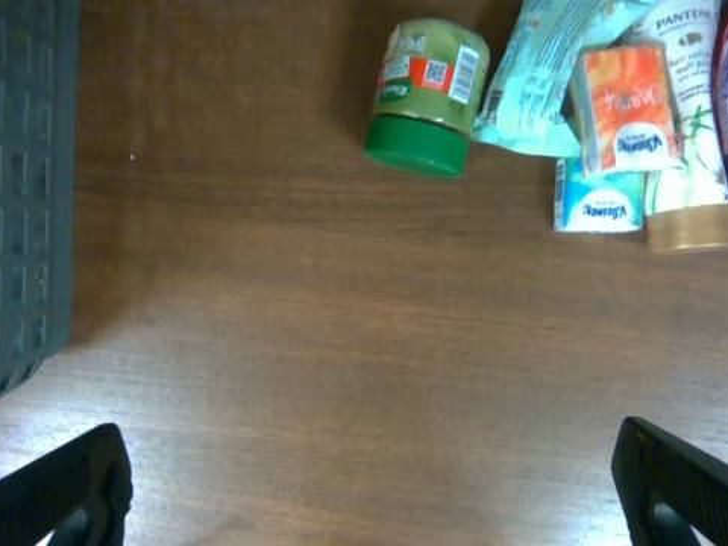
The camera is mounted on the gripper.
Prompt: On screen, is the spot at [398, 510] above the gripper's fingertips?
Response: No.

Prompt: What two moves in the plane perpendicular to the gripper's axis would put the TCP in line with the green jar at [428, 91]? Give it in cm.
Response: Move the gripper 3.2 cm right and 4.1 cm up.

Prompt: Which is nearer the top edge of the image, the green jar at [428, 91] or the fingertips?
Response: The green jar at [428, 91] is closer to the top edge than the fingertips.

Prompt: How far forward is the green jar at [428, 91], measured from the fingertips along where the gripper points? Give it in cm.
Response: Approximately 24.3 cm.

